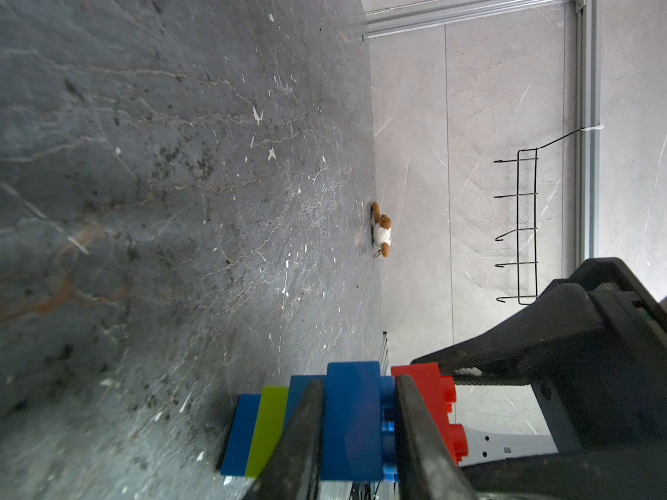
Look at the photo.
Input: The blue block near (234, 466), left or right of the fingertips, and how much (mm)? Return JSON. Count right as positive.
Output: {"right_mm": -57}
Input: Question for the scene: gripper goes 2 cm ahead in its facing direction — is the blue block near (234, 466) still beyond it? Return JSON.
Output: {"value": false}
